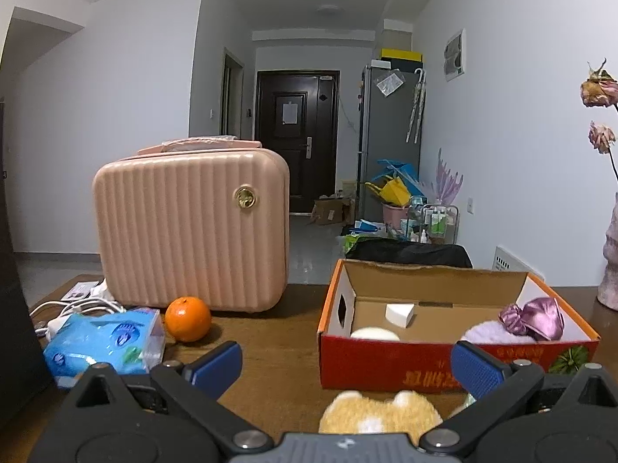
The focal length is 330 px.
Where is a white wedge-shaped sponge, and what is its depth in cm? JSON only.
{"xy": [400, 314], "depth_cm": 46.0}
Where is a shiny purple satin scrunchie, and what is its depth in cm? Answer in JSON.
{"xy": [536, 318], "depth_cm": 34.6}
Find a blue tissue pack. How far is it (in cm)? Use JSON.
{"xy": [104, 343], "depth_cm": 27.6}
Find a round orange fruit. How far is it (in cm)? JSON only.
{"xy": [188, 319], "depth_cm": 37.5}
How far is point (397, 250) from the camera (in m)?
1.268
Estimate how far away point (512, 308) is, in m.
0.367
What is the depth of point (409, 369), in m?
0.314
